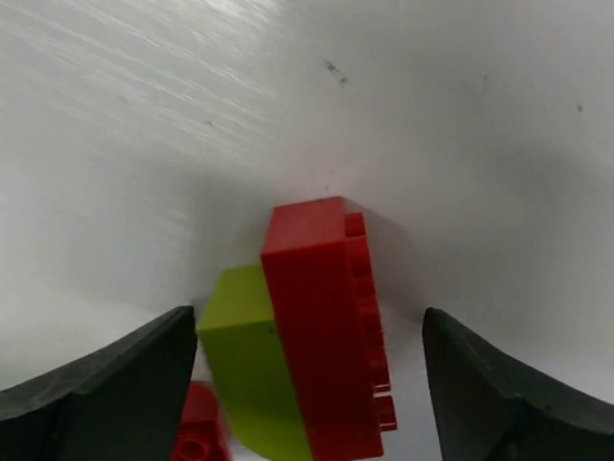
<question>Range to the red studded plastic brick at (323,324)? Use inches. Reply in plain English.</question>
<answer>In this image, the depth of the red studded plastic brick at (323,324) is roughly 4.5 inches.</answer>
<question>distance from camera to the spot at pixel (570,93)? Use inches. Reply in plain English.</question>
<answer>The distance between the lens and the spot at pixel (570,93) is 4.9 inches.</answer>
<question>How far back from the lens is the spot at pixel (271,75)? Use inches. Reply in plain English.</question>
<answer>From the viewpoint of this photo, the spot at pixel (271,75) is 5.0 inches away.</answer>
<question>What distance is the yellow-green plastic brick from the camera at? Use inches. Reply in plain English.</question>
<answer>The yellow-green plastic brick is at a depth of 4.8 inches.</answer>
